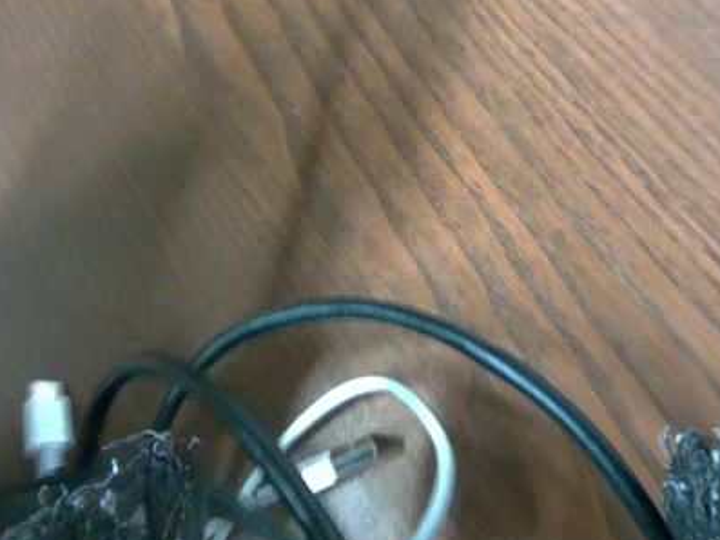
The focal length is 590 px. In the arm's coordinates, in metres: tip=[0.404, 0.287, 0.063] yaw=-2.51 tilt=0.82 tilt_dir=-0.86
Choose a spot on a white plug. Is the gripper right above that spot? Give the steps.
White plug: pixel (48, 430)
Going straight down, the gripper lands at: (432, 506)
Gap right in the picture ≈ -0.115 m
Gap up in the picture ≈ 0.019 m
Picture right, in the arm's axes = (cos(yaw), sin(yaw)) = (cos(-2.51), sin(-2.51)) = (-0.807, -0.590)
Picture up, in the arm's axes = (-sin(yaw), cos(yaw)) = (0.590, -0.807)
Move = gap right · picture right + gap up · picture up = -0.115 · (-0.807, -0.590) + 0.019 · (0.590, -0.807) = (0.104, 0.053) m
Goal = tip + move = (0.404, 0.287) + (0.104, 0.053) = (0.508, 0.340) m
Length of the move = √(0.104² + 0.053²) = 0.117 m
Lined up (within 0.02 m)? 0.117 ≥ 0.02, so no
